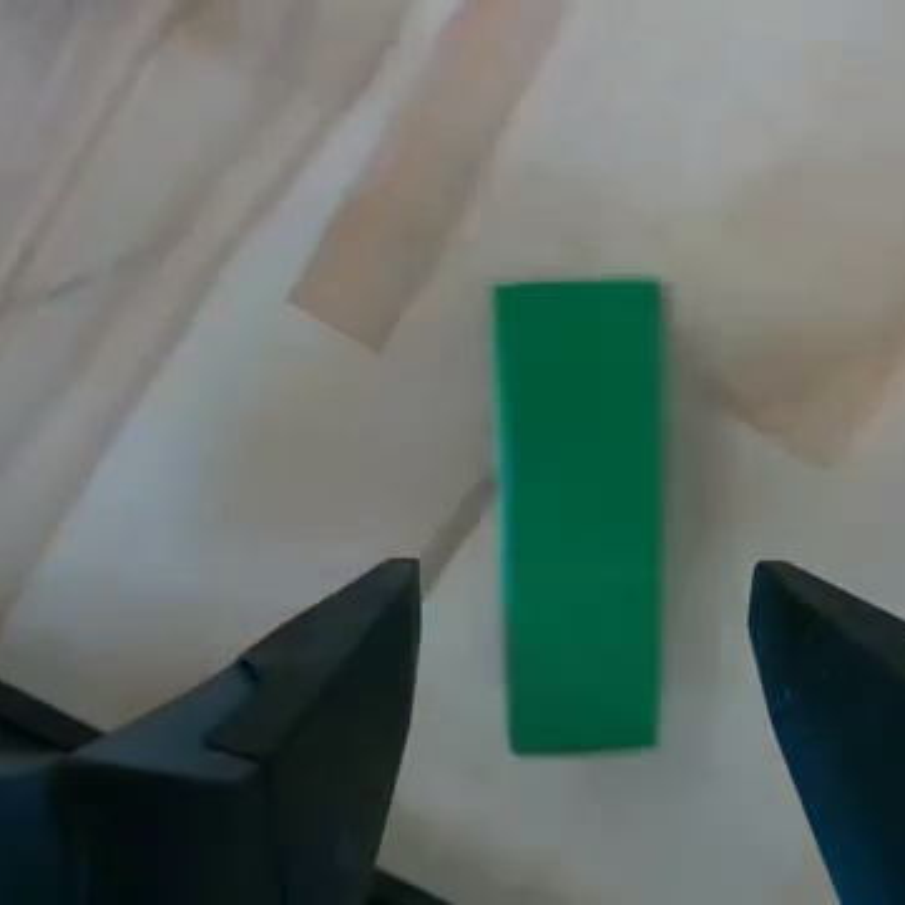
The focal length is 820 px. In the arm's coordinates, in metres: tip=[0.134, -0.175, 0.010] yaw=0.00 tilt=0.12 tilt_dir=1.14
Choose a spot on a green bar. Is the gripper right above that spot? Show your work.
Green bar: pixel (579, 514)
Going straight down, the gripper lands at: (589, 567)
Gap right in the image ≈ -0.001 m
Gap up in the image ≈ 0.008 m
Image right, in the arm's axes = (cos(yaw), sin(yaw)) = (cos(0.00), sin(0.00)) = (1.000, 0.000)
Image up, in the arm's axes = (-sin(yaw), cos(yaw)) = (0.000, 1.000)
Move = gap right * image right + gap up * image up = -0.001 * (1.000, 0.000) + 0.008 * (0.000, 1.000) = (-0.001, 0.008) m
Goal = tip + move = (0.134, -0.175) + (-0.001, 0.008) = (0.133, -0.167) m
Distance to move = sqrt((-0.001)^2 + 0.008^2) = 0.008 m
Lined up (within 0.02 m)? 0.008 < 0.02, so yes
